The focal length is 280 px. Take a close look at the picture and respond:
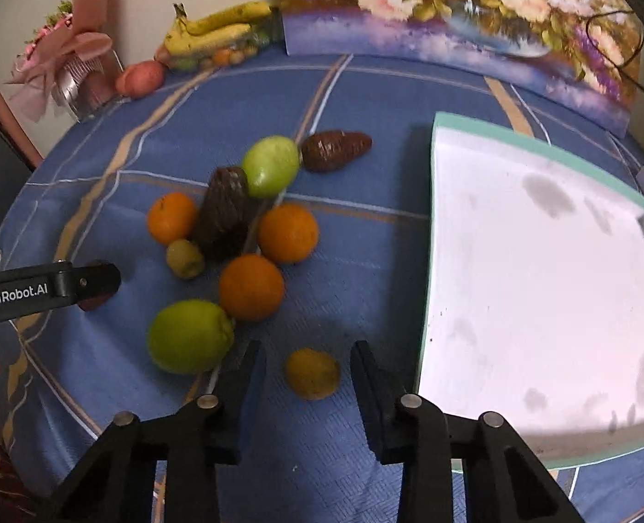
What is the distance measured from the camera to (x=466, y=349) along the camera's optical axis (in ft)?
0.433

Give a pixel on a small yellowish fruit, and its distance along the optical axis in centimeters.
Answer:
(184, 258), 15.8 centimeters

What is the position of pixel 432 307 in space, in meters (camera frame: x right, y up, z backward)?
(0.061, -0.025, -0.145)

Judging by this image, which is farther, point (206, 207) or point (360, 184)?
point (360, 184)

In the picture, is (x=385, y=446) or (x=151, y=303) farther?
(x=151, y=303)

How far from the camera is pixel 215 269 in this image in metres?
0.172

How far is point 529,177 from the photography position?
0.610 ft

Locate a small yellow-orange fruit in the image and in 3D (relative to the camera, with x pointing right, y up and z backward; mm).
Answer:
[312,372], at (-4, -49, -118)

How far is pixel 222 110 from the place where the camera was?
0.271m

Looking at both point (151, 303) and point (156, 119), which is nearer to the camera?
point (151, 303)

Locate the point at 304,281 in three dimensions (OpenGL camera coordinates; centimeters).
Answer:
(-1.0, -1.2, -16.2)

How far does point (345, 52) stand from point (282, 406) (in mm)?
432

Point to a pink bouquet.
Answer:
[67, 66]

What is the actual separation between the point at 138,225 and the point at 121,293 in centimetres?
6.2

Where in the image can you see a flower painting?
(453, 10)

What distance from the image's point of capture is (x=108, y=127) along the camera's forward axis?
332 millimetres

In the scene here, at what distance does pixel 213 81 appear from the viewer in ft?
1.074

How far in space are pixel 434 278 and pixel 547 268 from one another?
9.0 cm

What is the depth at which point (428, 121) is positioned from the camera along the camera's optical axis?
226 mm

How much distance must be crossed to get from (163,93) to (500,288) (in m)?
0.510

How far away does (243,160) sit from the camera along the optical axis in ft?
0.584
